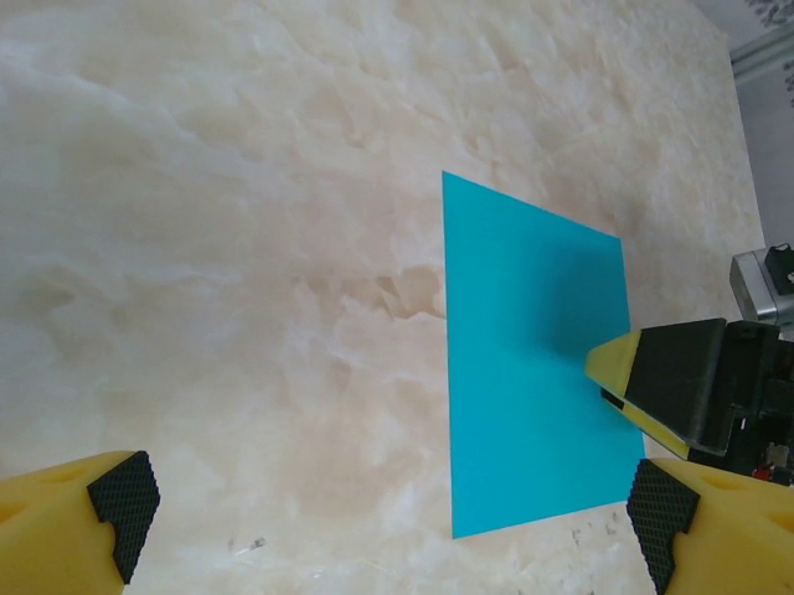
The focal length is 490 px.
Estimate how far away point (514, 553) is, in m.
0.253
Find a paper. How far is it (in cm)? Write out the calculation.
Position in the image: (536, 279)
Endpoints: (540, 209), (548, 515)
Size in pixels = √((548 − 540)² + (515 − 209)²) = 306 px
Real size ≈ 18.8 cm
Distance = focal length × real size / size in pixels = 490 × 18.8 / 306 = 30.1 cm
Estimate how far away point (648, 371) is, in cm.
23.8
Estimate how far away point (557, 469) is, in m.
0.286
